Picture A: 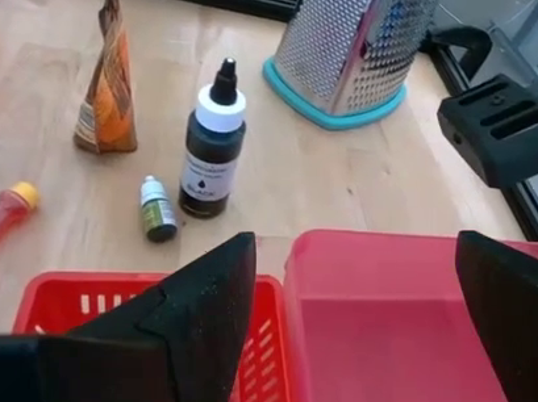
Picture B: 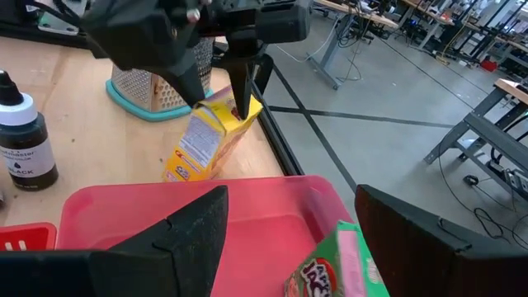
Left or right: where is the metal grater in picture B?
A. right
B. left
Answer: B
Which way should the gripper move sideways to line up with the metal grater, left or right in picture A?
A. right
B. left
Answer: A
